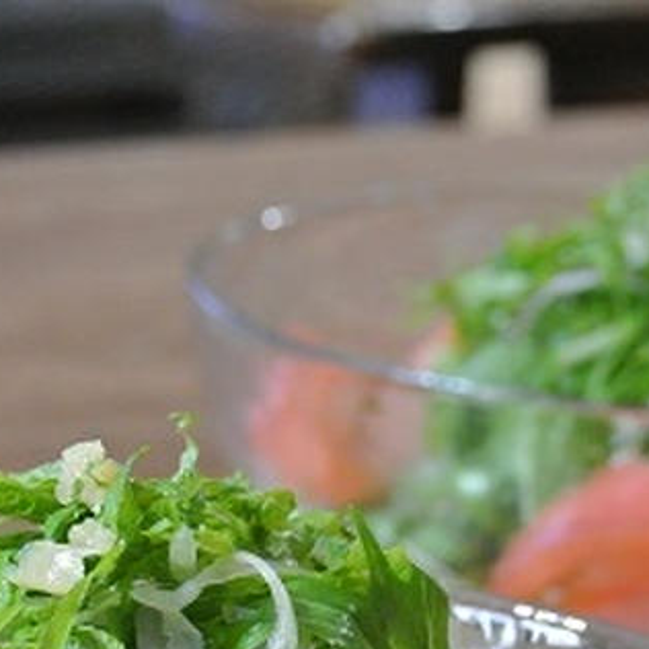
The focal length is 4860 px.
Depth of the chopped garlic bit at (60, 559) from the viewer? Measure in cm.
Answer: 60.3 centimetres
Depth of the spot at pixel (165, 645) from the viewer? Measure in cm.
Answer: 60.5 centimetres
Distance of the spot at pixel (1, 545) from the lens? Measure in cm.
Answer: 61.9 centimetres
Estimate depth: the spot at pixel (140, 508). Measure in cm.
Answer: 60.6 centimetres
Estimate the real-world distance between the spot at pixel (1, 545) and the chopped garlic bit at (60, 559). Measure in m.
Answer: 0.019 metres
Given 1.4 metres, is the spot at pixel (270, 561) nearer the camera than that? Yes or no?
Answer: Yes
